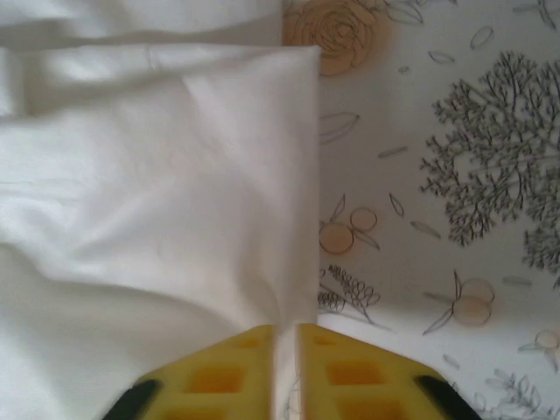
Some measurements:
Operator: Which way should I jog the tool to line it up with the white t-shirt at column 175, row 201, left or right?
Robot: It's left for the white t-shirt at column 175, row 201.
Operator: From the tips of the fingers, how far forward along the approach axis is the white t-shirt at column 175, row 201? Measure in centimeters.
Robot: About 4.3 cm, forward only.
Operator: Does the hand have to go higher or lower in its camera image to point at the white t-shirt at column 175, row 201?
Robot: Head up to aim at the white t-shirt at column 175, row 201.
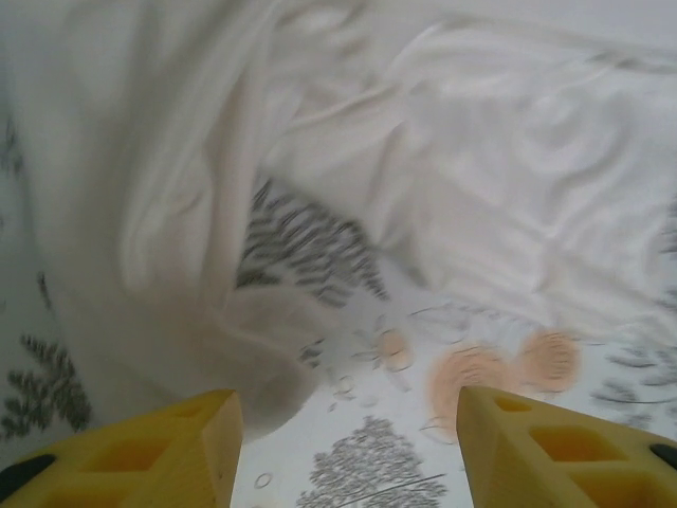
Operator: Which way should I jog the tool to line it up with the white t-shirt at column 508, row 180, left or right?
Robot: It's right for the white t-shirt at column 508, row 180.
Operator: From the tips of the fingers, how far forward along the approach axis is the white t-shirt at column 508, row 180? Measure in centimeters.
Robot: About 11.3 cm, forward only.
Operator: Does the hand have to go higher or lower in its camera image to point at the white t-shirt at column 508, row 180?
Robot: Head up to aim at the white t-shirt at column 508, row 180.
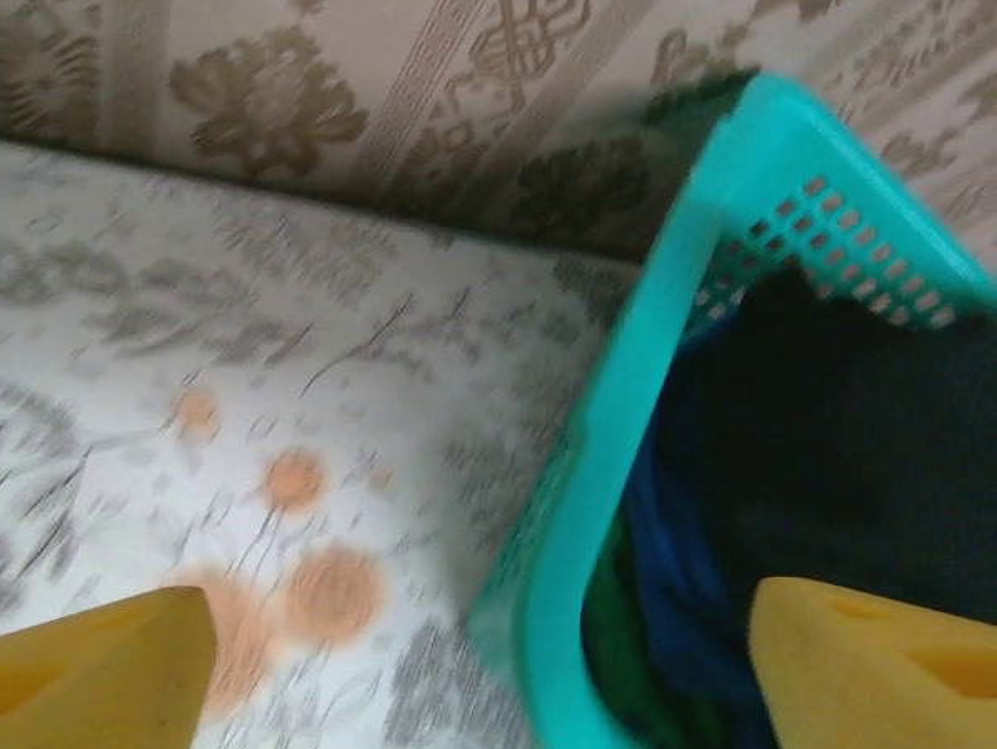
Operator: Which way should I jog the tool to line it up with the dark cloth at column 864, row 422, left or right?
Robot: It's right for the dark cloth at column 864, row 422.
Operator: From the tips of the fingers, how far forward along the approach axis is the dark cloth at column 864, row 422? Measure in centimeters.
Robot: About 5.1 cm, forward only.
